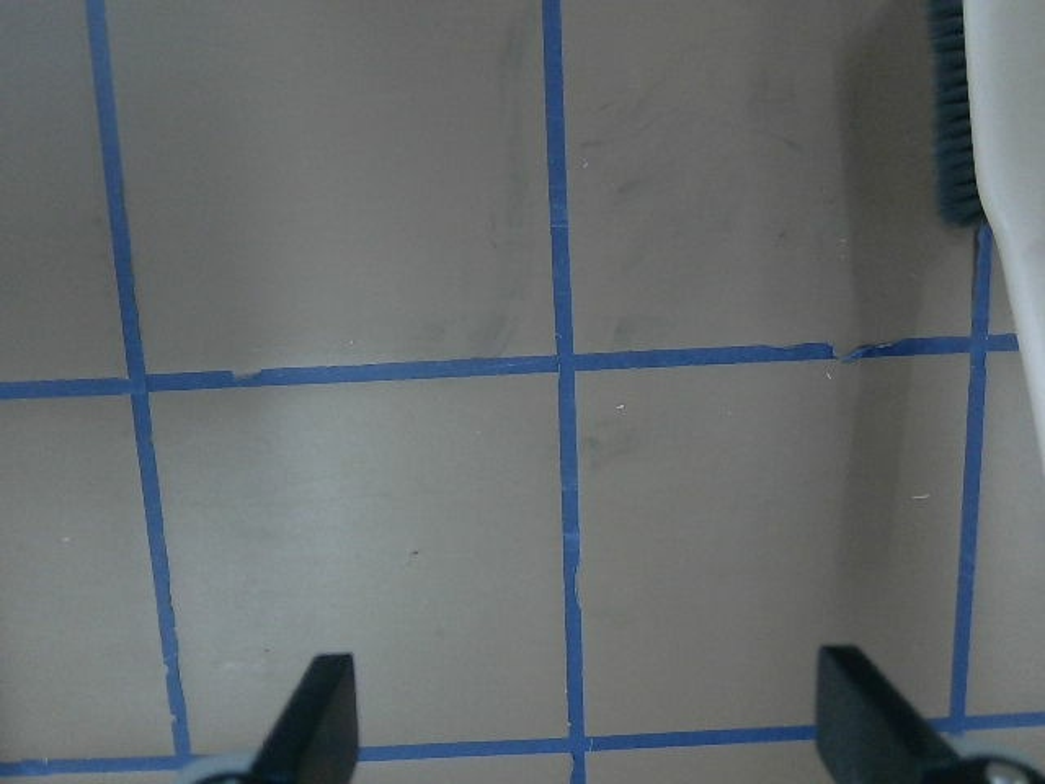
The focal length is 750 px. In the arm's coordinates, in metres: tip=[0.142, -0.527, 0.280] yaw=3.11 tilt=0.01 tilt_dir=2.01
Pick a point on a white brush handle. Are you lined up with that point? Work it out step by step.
White brush handle: pixel (1003, 28)
Where the gripper would land: (546, 444)
Error right in the image ≈ 0.220 m
Error up in the image ≈ 0.209 m
Image right, in the arm's axes = (cos(yaw), sin(yaw)) = (cos(3.11), sin(3.11)) = (-1.000, 0.032)
Image up, in the arm's axes = (-sin(yaw), cos(yaw)) = (-0.032, -1.000)
Move = error right * image right + error up * image up = 0.220 * (-1.000, 0.032) + 0.209 * (-0.032, -1.000) = (-0.227, -0.202) m
New position = tip + move = (0.142, -0.527) + (-0.227, -0.202) = (-0.085, -0.729) m
Length of the move = sqrt((-0.227)^2 + (-0.202)^2) = 0.304 m
Lined up (within 0.02 m)? 0.304 >= 0.02, so no
